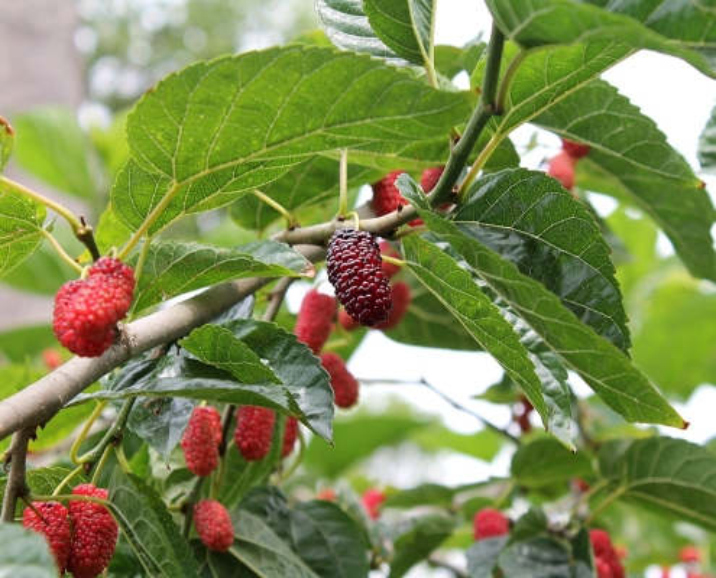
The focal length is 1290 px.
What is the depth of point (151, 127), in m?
0.323
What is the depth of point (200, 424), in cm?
39.1
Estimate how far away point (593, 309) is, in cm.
34.8
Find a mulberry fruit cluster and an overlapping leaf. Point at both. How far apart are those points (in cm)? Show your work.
Mulberry fruit cluster: at (93, 307), depth ~ 30.5 cm
Overlapping leaf: at (268, 126), depth ~ 32.1 cm
Difference across the image ~ 6.0 cm
Depth difference = 32.1 - 30.5 = 1.6 cm
Straight-line distance = sqrt(difference across the image**2 + depth difference**2) = sqrt(6.0**2 + 1.6**2) = 6.2 cm
